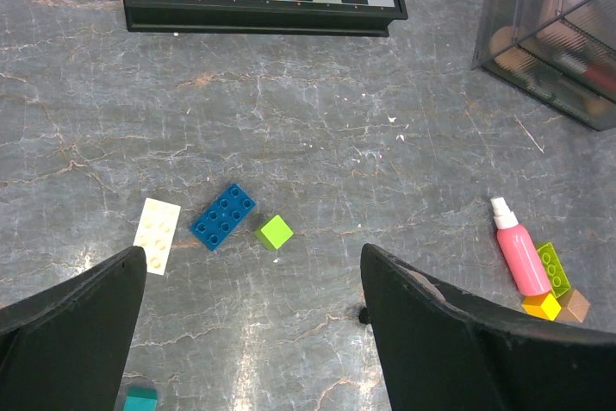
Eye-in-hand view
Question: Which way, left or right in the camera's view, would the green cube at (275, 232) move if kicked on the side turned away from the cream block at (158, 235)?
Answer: Left.

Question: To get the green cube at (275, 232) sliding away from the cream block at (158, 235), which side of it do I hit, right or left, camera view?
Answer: Left.

